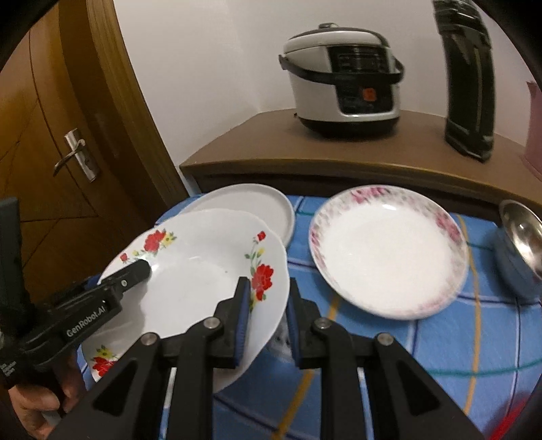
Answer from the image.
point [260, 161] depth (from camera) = 32.9 centimetres
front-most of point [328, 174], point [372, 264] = Point [372, 264]
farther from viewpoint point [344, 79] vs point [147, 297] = Point [344, 79]
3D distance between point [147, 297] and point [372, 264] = 21.7 centimetres
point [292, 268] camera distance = 21.5 centimetres
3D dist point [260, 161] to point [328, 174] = 11.4 centimetres
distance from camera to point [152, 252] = 18.2 centimetres
